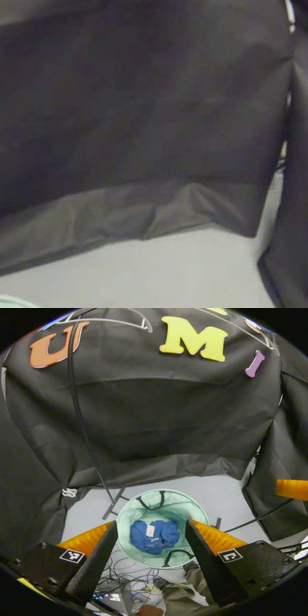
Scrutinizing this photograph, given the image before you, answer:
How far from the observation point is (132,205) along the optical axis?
3.648ft

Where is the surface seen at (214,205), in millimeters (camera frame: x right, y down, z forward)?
(222, 184, 1126)

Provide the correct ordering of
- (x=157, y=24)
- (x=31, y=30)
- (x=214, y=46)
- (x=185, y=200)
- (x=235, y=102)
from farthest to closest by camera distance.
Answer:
(x=185, y=200) → (x=235, y=102) → (x=214, y=46) → (x=157, y=24) → (x=31, y=30)

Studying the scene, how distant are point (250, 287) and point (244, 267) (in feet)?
0.270

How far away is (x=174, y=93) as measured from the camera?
92.2 centimetres

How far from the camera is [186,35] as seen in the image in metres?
0.820

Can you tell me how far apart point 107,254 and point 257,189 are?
624 millimetres

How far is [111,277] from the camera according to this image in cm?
99.9

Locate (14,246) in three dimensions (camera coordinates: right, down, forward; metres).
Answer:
(-0.507, 0.384, 1.055)

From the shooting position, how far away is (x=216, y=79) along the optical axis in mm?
943

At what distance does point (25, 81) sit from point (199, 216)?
0.750m

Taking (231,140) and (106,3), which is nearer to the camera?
(106,3)

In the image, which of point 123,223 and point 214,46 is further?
point 123,223

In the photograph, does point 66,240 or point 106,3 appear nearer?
point 106,3

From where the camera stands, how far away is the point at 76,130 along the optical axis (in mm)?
855

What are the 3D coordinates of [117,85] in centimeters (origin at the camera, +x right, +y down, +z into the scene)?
(-7.9, -19.7, 82.6)

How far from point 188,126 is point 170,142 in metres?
0.083

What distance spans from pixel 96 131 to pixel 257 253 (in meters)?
0.699

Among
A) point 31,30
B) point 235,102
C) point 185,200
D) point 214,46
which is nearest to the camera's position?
point 31,30

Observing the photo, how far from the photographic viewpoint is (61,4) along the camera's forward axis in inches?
24.22

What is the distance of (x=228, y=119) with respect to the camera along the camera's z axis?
3.351 feet

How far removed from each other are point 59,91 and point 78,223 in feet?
1.872

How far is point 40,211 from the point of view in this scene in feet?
3.469
